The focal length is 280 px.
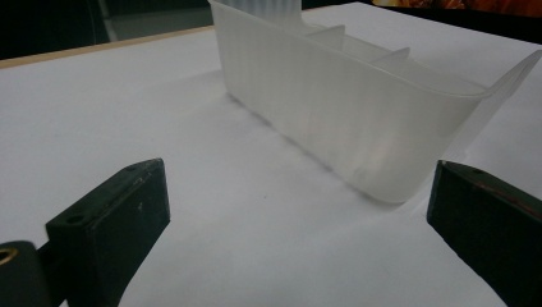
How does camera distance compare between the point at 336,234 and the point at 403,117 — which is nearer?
the point at 403,117

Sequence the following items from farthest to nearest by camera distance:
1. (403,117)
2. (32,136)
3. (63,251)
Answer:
(32,136)
(403,117)
(63,251)

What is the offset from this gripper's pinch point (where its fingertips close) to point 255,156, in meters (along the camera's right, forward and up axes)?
(-0.023, 0.116, 0.005)

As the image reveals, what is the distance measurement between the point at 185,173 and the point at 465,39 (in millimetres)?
564

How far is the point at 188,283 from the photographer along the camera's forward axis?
0.487ft

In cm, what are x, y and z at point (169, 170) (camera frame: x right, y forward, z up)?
(-7.8, 21.2, -1.3)

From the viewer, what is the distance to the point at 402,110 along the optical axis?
147mm

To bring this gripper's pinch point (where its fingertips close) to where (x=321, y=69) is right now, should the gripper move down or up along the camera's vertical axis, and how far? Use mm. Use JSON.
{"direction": "up", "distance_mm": 62}

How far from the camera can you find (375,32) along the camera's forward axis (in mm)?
506

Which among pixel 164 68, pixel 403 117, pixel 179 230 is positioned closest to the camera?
pixel 403 117

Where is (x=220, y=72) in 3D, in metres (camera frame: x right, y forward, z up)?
(-0.063, 0.344, 0.101)

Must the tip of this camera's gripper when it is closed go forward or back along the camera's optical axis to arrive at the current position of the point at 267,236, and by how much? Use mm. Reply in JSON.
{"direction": "forward", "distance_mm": 60}

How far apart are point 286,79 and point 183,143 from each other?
4.04 inches

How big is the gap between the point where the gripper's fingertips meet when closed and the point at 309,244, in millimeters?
76

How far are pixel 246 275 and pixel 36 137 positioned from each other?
0.217 m

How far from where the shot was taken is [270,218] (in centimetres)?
18.4

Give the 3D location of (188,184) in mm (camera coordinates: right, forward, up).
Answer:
(-60, 202, -23)

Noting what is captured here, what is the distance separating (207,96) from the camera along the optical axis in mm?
298

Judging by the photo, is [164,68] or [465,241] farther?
[164,68]

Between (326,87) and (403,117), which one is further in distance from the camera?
(326,87)

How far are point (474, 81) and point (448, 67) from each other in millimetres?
45

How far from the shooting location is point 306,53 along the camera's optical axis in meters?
0.183

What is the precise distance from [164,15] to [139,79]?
1567 mm

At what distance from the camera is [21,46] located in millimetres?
1283

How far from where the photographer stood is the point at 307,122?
0.701ft

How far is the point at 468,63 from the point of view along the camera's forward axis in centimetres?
41.2

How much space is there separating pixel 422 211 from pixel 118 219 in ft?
0.637
